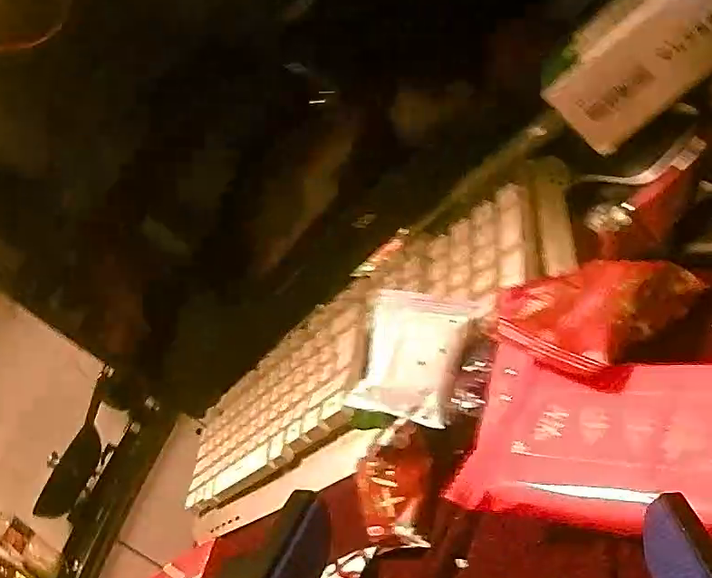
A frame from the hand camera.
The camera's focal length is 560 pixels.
Operator: Which object lies further away from the lens, point <313, 292> or point <687, 288>?
(A) point <687, 288>
(B) point <313, 292>
Robot: (B) point <313, 292>
Operator: Which object lies further away from the lens, point <561, 380> or point <146, 504>?
(A) point <561, 380>
(B) point <146, 504>
Robot: (B) point <146, 504>
Operator: Which object lies further away from the lens, point <431, 490> or point <509, 491>?
(A) point <509, 491>
(B) point <431, 490>
Robot: (B) point <431, 490>
Operator: Length of the straight line joining point <687, 288> and point <509, 491>?
(A) 0.097 m
(B) 0.146 m
Robot: (A) 0.097 m
Operator: What is the distance between point <146, 504> and point <80, 123>, measured point to point?
(A) 0.707 m
(B) 0.996 m
Robot: (B) 0.996 m
Operator: What distance separates point <80, 123> from the camera?
(A) 0.412 m
(B) 0.207 m
Robot: (A) 0.412 m
